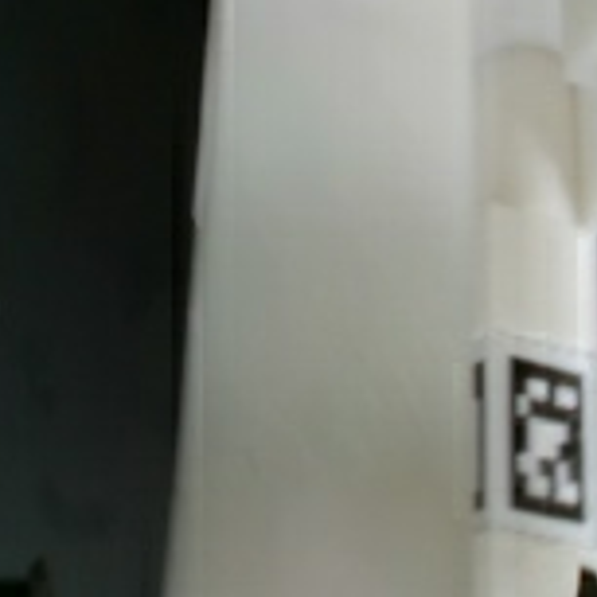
Operator: Is the gap between the camera and the surface at column 126, row 458 smaller than 42 cm?
Robot: Yep
Operator: Range to the surface at column 52, row 368?
Robot: Somewhere near 18.5 cm.
Operator: Let me know the depth of the surface at column 99, row 37.
Robot: Somewhere near 17.1 cm.
